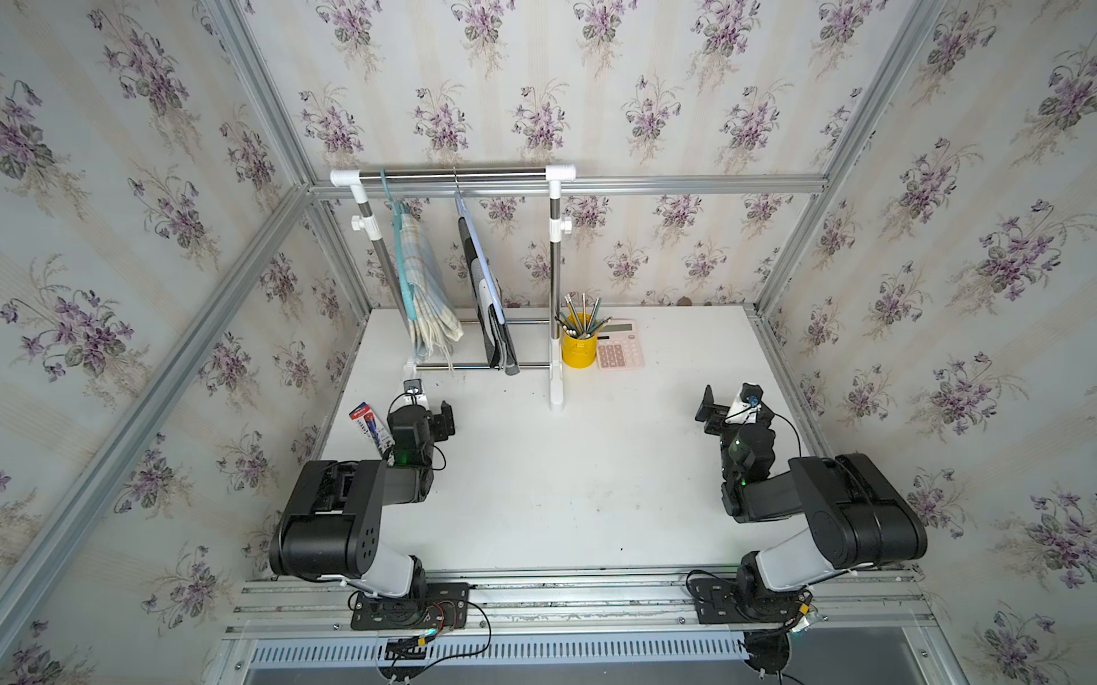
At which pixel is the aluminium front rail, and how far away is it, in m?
(598, 604), 0.761 m
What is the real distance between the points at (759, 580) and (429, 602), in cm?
55.5
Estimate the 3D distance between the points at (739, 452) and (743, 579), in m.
0.20
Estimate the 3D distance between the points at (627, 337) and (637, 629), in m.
0.66
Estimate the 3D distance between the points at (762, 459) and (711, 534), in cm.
24.2
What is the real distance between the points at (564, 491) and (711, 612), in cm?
33.4
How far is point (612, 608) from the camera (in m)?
0.75
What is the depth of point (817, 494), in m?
0.48
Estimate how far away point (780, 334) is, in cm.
120.9
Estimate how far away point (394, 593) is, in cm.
60.8
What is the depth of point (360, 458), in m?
0.93
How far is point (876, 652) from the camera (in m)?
0.71
